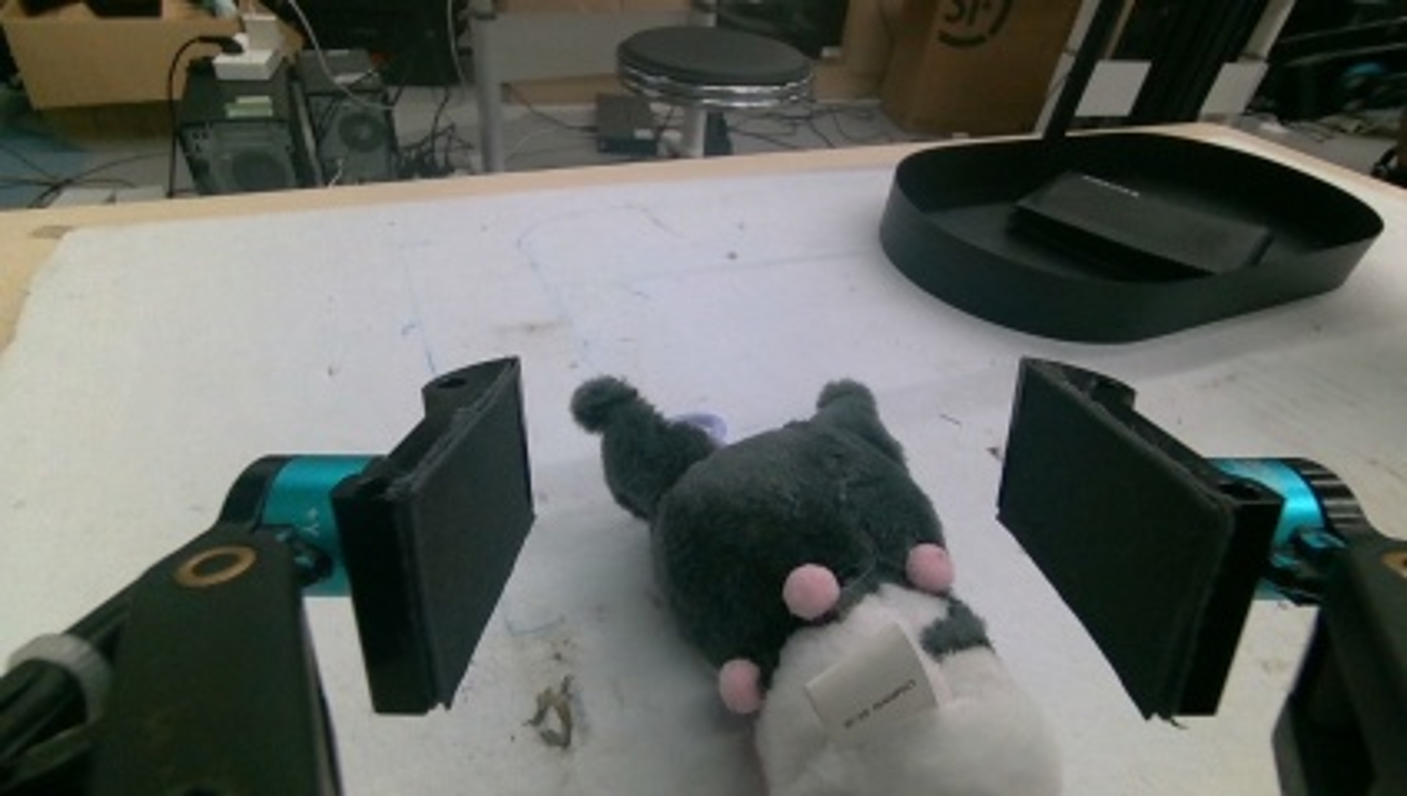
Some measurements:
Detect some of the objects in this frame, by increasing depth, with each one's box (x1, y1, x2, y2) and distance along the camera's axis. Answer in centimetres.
1. gray plush toy: [571, 378, 1059, 796]; 14.3 cm
2. black plastic tray: [879, 133, 1384, 342]; 40.8 cm
3. black round stool: [617, 27, 813, 156]; 104.1 cm
4. white power adapter: [216, 13, 282, 80]; 136.0 cm
5. brown cardboard box: [0, 0, 239, 109]; 163.5 cm
6. brown cardboard box: [883, 0, 1082, 136]; 236.6 cm

